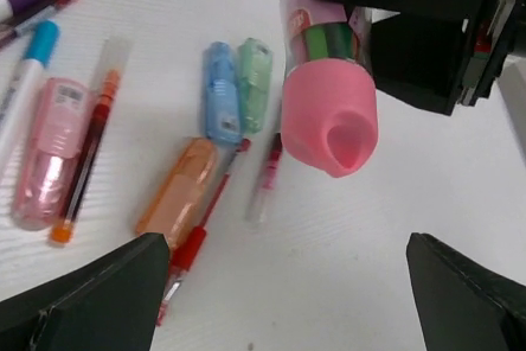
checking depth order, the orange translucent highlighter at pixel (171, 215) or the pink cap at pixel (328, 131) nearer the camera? pink cap
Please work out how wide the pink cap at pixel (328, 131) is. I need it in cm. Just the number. 3.8
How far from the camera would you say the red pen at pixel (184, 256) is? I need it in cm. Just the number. 28.0
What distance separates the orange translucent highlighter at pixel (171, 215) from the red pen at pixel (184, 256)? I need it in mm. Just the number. 26
